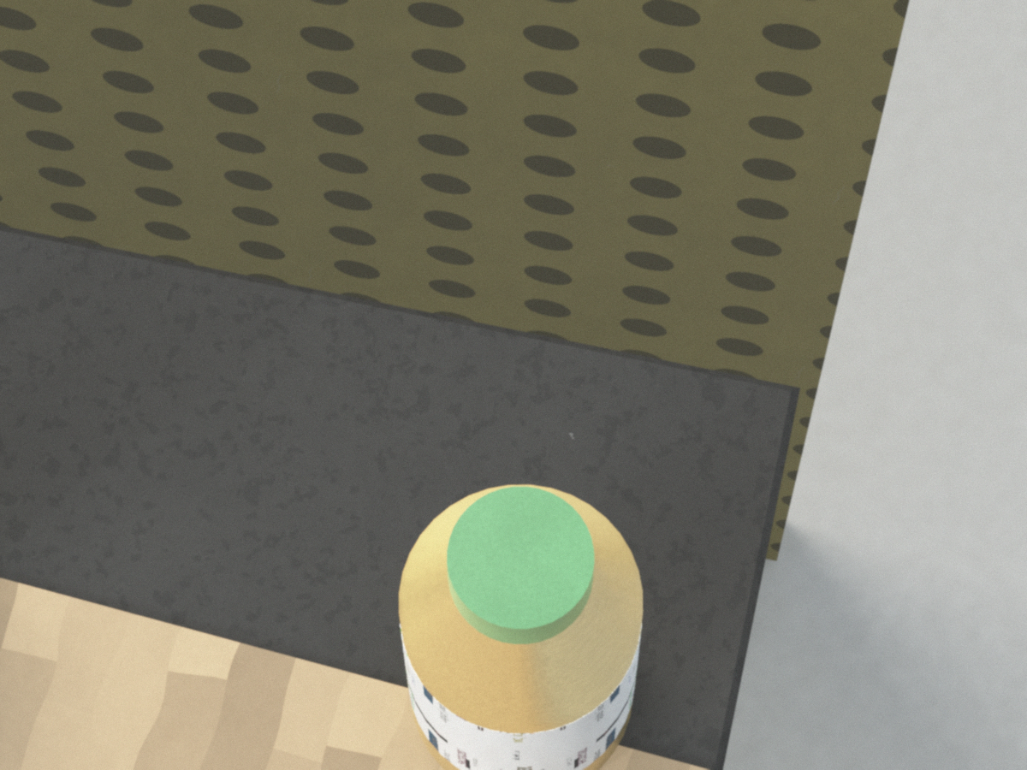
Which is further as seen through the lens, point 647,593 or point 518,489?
point 647,593

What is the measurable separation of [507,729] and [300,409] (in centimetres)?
13.1

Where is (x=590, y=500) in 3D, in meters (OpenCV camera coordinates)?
(0.018, 0.027, 0.893)

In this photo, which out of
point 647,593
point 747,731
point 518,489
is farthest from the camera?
point 747,731

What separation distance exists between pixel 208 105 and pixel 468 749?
54.9cm

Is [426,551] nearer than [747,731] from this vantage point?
Yes

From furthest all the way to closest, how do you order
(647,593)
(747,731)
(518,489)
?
(747,731)
(647,593)
(518,489)

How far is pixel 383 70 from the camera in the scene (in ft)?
4.176

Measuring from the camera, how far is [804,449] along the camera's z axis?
1.754 m

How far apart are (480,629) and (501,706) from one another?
25mm

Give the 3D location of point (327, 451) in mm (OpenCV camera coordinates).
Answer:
(-44, 16, 897)

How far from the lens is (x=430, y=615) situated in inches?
31.00

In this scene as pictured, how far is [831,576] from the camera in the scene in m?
1.735

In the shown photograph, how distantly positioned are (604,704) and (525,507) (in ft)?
0.200

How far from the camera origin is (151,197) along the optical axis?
144.6cm

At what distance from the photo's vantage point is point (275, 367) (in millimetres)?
904

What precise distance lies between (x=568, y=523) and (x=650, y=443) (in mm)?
132

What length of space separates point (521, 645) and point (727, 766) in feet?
3.099

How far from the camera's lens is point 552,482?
35.22 inches

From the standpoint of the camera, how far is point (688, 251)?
4.514 feet

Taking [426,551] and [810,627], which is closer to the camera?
[426,551]

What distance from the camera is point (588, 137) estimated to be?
1290mm

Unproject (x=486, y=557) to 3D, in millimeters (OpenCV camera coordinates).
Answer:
(-5, 35, 766)
